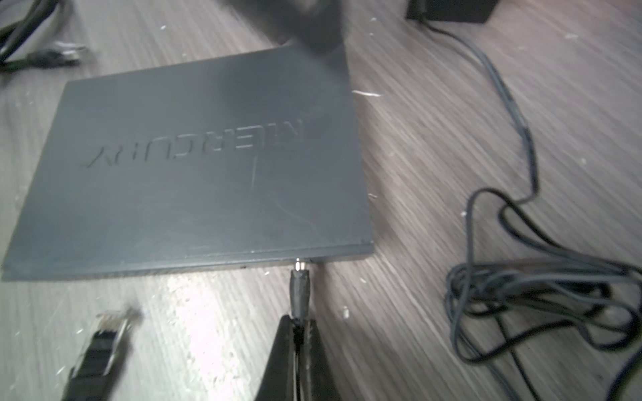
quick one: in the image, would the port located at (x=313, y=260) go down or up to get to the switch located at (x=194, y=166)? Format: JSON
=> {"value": "up"}
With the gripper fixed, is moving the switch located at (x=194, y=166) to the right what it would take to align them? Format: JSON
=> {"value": true}
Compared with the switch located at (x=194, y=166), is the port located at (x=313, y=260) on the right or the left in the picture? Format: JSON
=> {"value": "right"}
